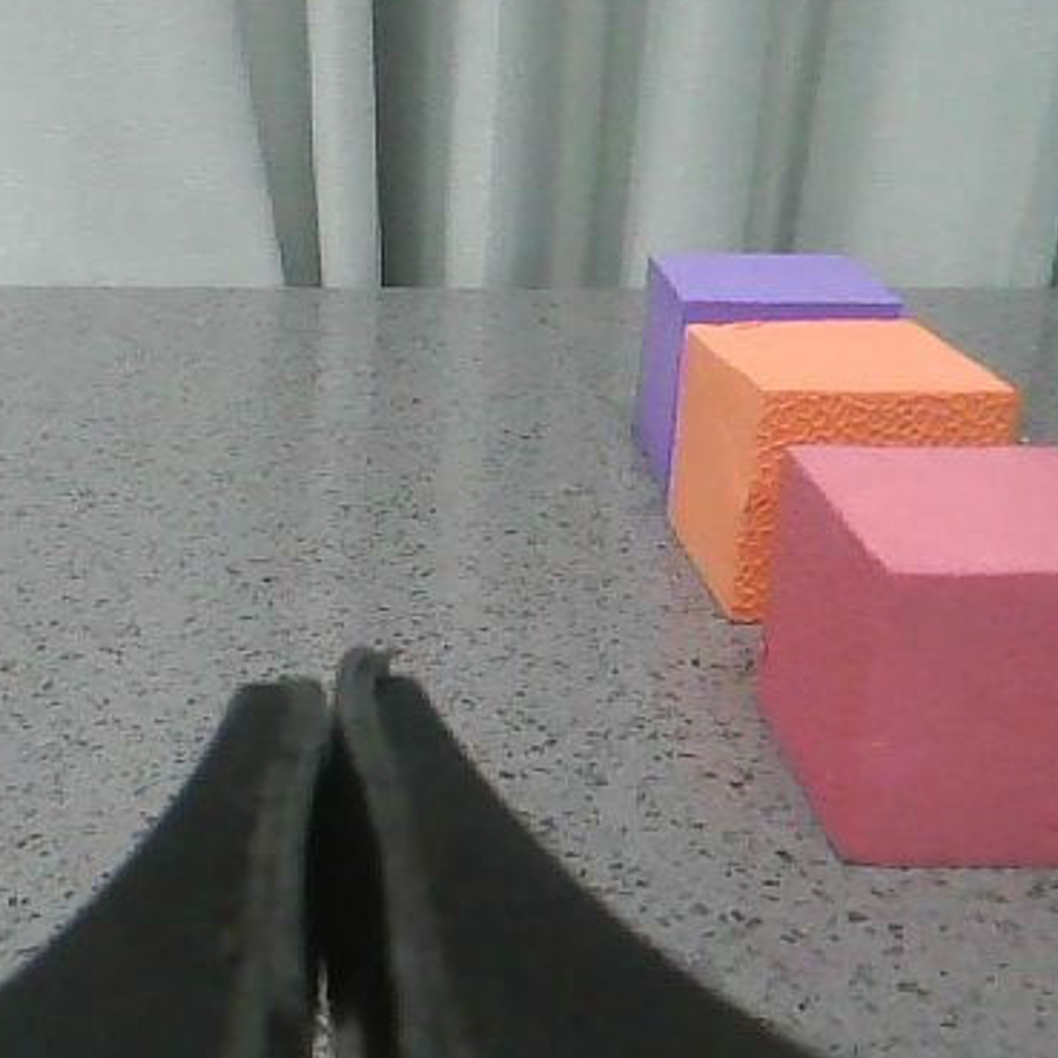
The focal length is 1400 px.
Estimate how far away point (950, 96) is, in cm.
62.5
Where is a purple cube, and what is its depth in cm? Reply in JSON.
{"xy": [695, 288], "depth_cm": 41.3}
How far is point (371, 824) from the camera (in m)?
0.094
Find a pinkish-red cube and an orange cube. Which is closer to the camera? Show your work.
Pinkish-red cube: pixel (993, 632), depth ≈ 23.9 cm
Orange cube: pixel (769, 388), depth ≈ 32.5 cm
Comparison: 23.9 < 32.5
Closer: pinkish-red cube
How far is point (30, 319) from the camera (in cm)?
59.9
